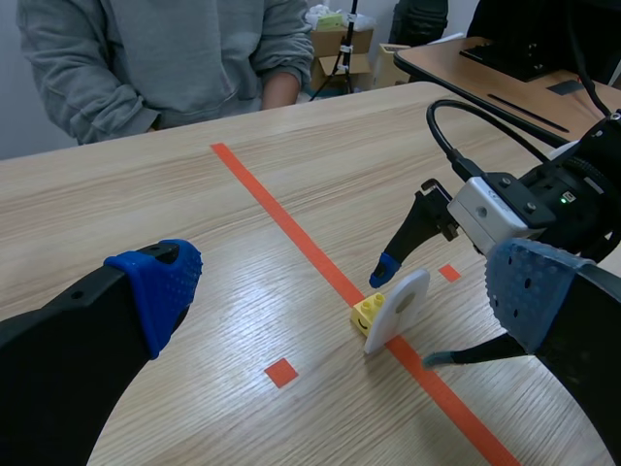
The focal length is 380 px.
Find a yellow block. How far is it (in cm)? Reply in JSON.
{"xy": [363, 315], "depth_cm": 33.5}
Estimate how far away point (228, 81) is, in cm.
76.2
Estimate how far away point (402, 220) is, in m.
0.47
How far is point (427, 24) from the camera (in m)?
2.08
